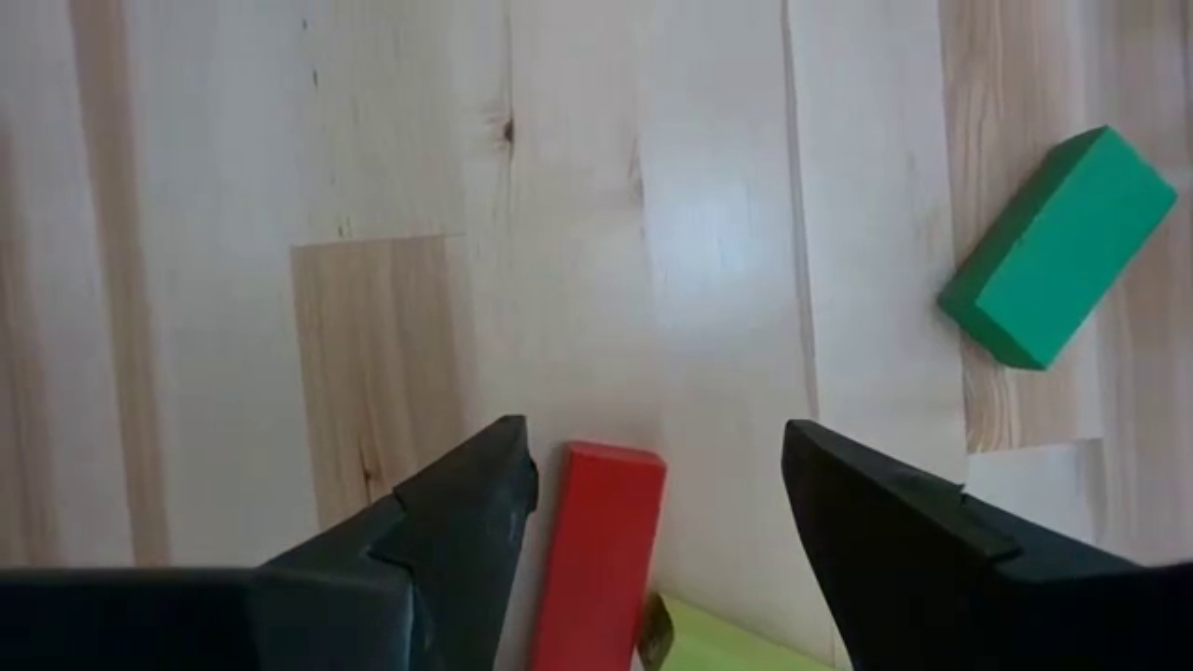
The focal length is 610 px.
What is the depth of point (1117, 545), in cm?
17.6
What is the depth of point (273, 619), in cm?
3.6
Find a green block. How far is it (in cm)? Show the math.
Position in the image: (1078, 220)
Edge pixels: (982, 345), (1133, 149)
Span in pixels = sqrt((1133 - 982)^2 + (345 - 149)^2) = 247 px
Actual span ≈ 6.3 cm
Distance from the camera = focal length * actual span / span in pixels = 610 * 6.3 / 247 = 15.6 cm
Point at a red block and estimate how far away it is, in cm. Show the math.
Position in the image: (606, 519)
Edge pixels: (551, 554), (648, 571)
Span in pixels = sqrt((648 - 551)^2 + (571 - 554)^2) = 98 px
Actual span ≈ 2.4 cm
Distance from the camera = focal length * actual span / span in pixels = 610 * 2.4 / 98 = 14.9 cm
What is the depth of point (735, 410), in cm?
16.2
